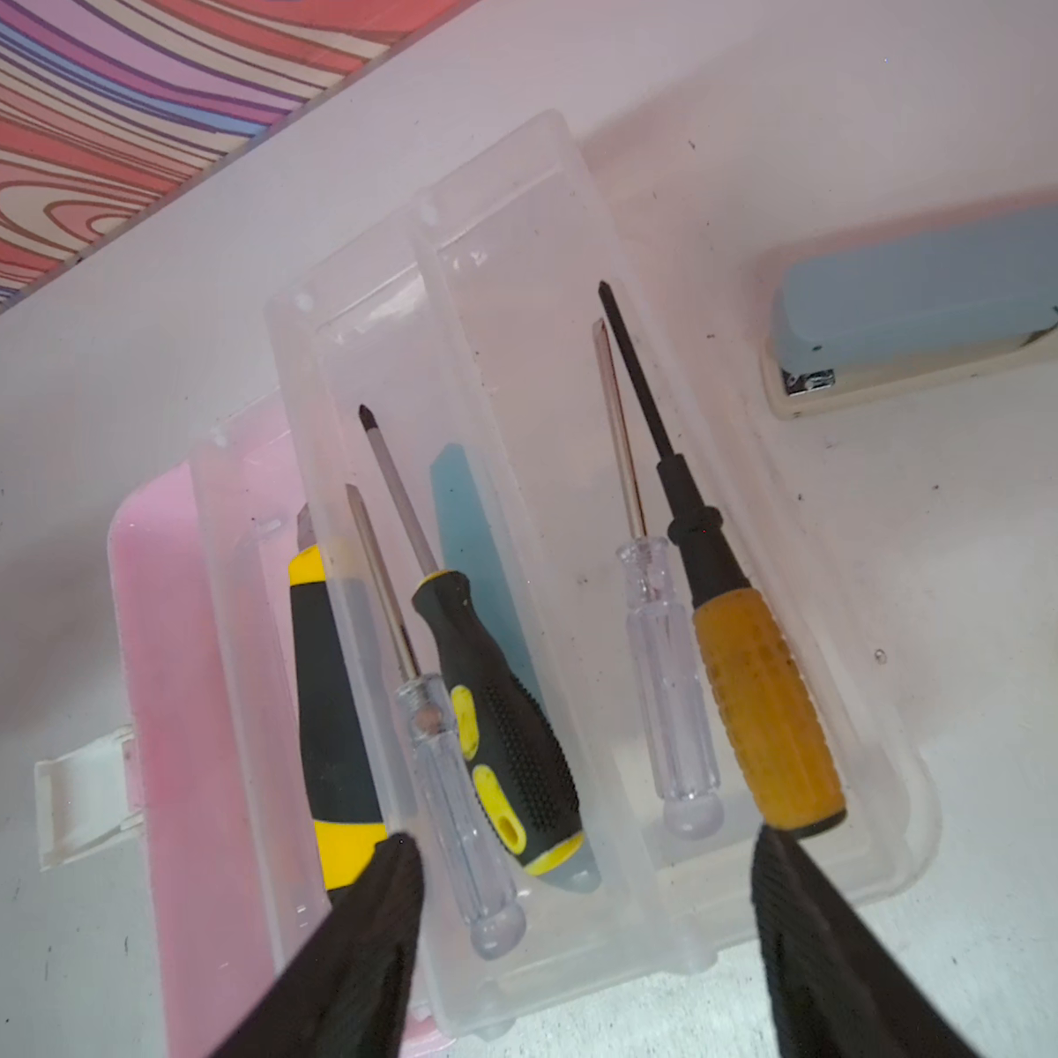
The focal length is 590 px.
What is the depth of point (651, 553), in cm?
16.8
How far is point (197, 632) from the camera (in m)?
0.33
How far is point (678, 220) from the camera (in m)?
0.32
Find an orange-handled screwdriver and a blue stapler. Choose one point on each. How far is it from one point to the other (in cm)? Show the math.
Orange-handled screwdriver: at (772, 725), depth ≈ 14.2 cm
Blue stapler: at (1054, 280), depth ≈ 21.3 cm
Gap across the image ≈ 17.9 cm
Depth gap = 21.3 - 14.2 = 7.1 cm
Distance = √(gap across the image² + depth gap²) = √(17.9² + 7.1²) = 19.3 cm
